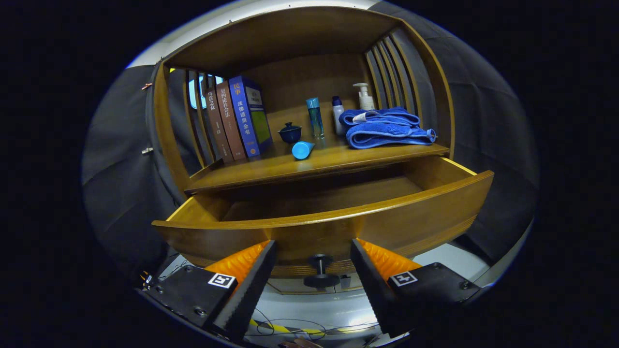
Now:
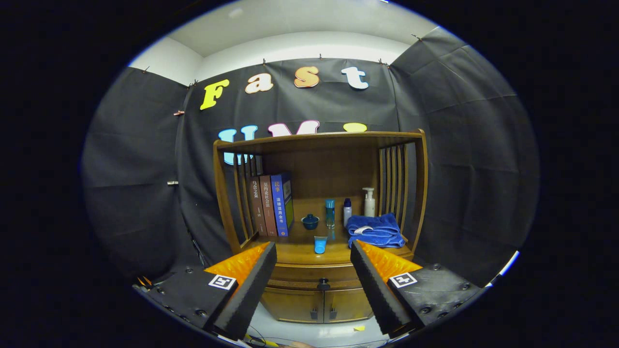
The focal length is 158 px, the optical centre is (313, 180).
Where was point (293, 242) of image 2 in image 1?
[268, 157]
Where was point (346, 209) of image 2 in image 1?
[336, 108]
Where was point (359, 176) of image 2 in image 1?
[346, 77]
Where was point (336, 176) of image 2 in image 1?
[317, 80]
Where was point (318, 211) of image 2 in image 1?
[301, 121]
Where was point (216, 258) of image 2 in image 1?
hidden
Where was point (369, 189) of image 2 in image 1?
[362, 85]
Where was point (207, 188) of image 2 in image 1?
[181, 143]
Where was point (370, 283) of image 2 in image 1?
on the gripper
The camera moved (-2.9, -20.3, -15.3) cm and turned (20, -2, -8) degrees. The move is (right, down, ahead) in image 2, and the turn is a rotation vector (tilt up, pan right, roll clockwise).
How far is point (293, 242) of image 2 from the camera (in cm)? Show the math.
Match in image 1: (268, 157)
Lens distortion: too large to triangulate
Estimated depth ≈ 52.2 cm
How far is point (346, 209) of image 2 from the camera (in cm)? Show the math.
Match in image 1: (336, 108)
Lens distortion: too large to triangulate
Estimated depth ≈ 62.5 cm
